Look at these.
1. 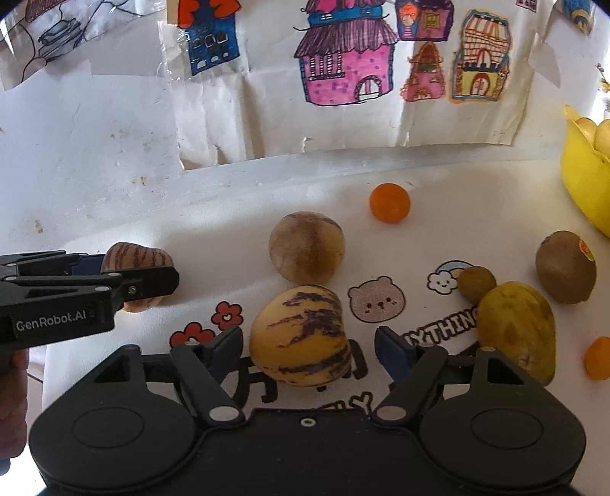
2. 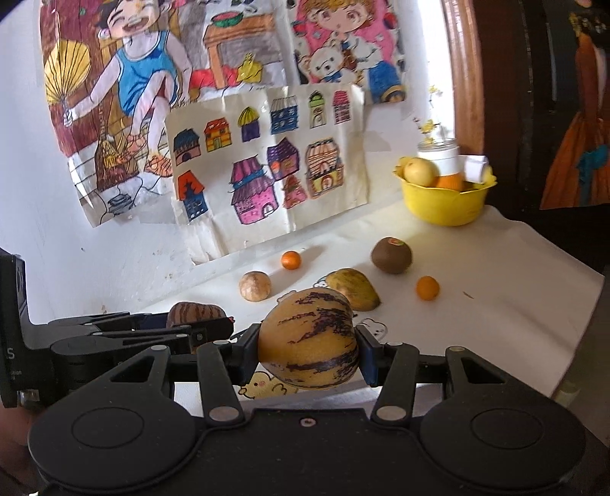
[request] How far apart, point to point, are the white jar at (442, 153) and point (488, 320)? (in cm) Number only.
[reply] 30.2
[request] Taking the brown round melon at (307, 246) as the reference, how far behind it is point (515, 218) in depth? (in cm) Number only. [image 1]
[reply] 6.3
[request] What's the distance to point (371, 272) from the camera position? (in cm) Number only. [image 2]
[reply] 44.8
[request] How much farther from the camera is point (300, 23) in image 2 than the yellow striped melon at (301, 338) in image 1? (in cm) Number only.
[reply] 23.2
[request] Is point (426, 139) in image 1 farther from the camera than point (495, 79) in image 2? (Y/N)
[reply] N.
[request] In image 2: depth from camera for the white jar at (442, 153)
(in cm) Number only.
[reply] 44.7
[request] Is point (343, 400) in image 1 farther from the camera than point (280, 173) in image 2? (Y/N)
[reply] N.
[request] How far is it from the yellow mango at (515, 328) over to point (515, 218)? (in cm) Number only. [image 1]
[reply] 16.8
